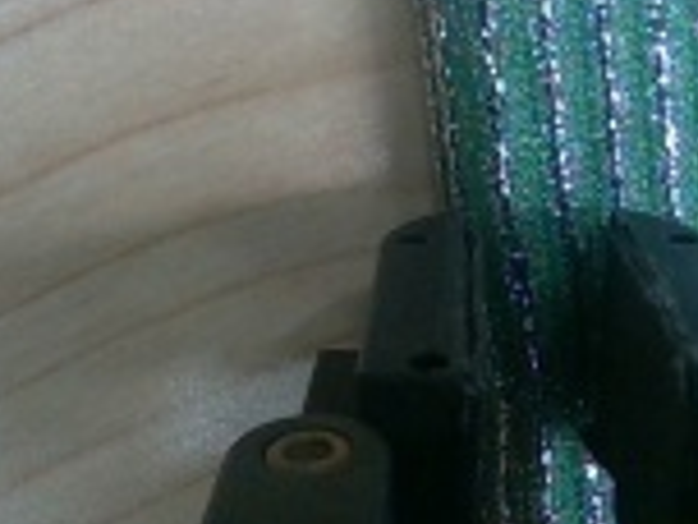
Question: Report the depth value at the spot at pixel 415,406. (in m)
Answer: 0.073 m.

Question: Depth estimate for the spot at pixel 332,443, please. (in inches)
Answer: 2.9 in.

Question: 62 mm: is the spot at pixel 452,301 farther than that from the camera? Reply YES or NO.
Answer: YES.

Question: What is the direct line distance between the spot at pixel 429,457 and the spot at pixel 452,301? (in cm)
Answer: 1.4 cm.

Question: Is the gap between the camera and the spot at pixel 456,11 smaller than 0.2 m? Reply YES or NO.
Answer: YES.

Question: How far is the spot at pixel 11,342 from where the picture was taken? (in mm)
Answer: 110 mm.

